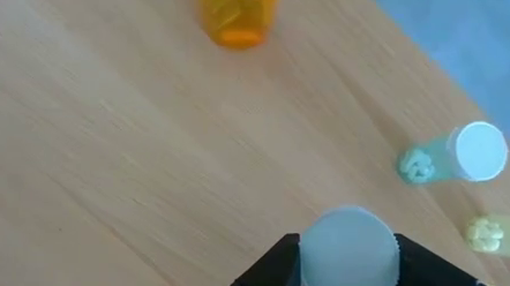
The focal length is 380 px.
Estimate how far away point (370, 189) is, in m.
0.21
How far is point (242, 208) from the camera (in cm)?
19.8
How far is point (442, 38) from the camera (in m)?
1.26
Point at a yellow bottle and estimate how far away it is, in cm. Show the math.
Location: (239, 7)
Opposite edges: (202, 17), (272, 17)
Size in pixels = 272 − 202 = 70 px
True size ≈ 3.7 cm
Depth = focal length × true size / size in pixels = 380 × 3.7 / 70 = 20.1 cm
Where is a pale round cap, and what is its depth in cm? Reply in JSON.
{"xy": [350, 249], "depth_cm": 9.7}
